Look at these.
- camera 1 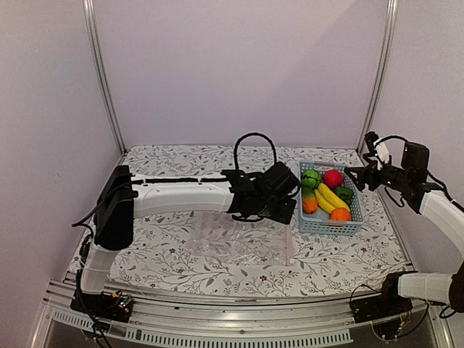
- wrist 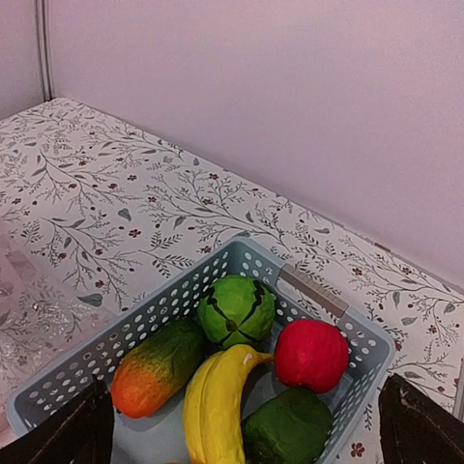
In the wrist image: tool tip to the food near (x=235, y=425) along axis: 8 centimeters.
